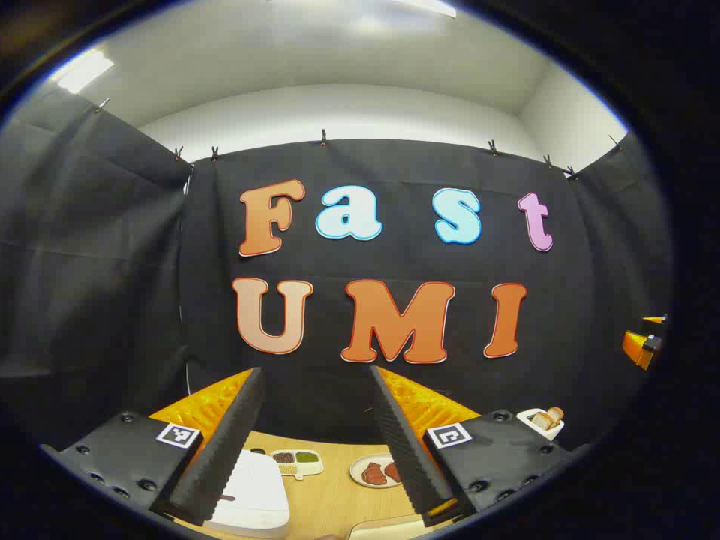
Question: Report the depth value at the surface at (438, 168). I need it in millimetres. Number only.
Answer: 851

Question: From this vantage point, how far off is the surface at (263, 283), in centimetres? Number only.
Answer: 82.0

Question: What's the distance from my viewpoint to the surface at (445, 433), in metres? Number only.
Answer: 0.070

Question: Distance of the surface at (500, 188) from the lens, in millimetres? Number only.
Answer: 817

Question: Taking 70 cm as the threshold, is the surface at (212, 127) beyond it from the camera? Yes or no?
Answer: Yes

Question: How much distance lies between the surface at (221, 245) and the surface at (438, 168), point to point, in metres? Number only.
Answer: 0.956

